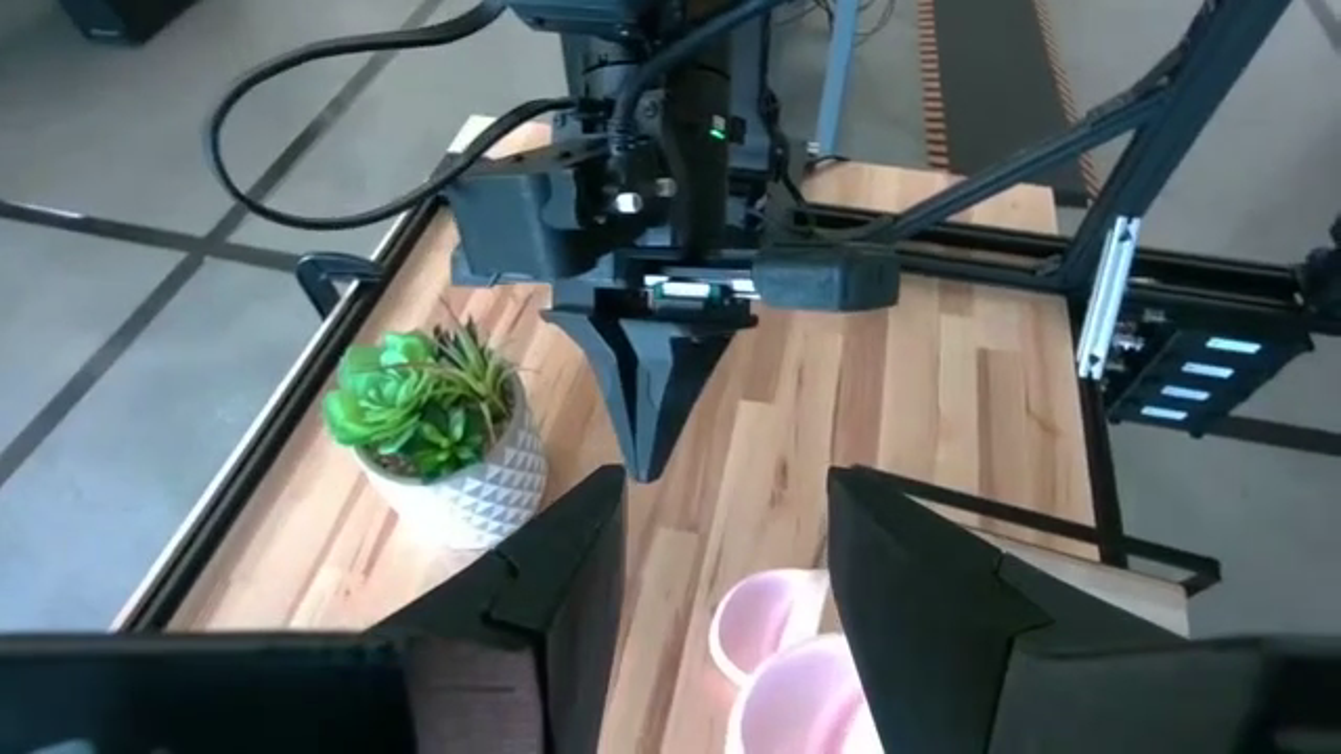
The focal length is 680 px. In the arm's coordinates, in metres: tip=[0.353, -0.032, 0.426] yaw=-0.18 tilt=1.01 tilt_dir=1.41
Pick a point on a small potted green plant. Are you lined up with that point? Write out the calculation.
Small potted green plant: pixel (430, 419)
Spot straight below the gripper: below the image
Error right in the image ≈ -0.191 m
Error up in the image ≈ 0.219 m
Image right, in the arm's axes = (cos(yaw), sin(yaw)) = (cos(-0.18), sin(-0.18)) = (0.984, -0.179)
Image up, in the arm's axes = (-sin(yaw), cos(yaw)) = (0.179, 0.984)
Move = error right × image right + error up × image up = -0.191 × (0.984, -0.179) + 0.219 × (0.179, 0.984) = (-0.149, 0.250) m
New position = tip + move = (0.353, -0.032) + (-0.149, 0.250) = (0.204, 0.218) m
Length of the move = √((-0.149)² + 0.250²) = 0.291 m
Lined up (within 0.02 m)? 0.291 ≥ 0.02, so no
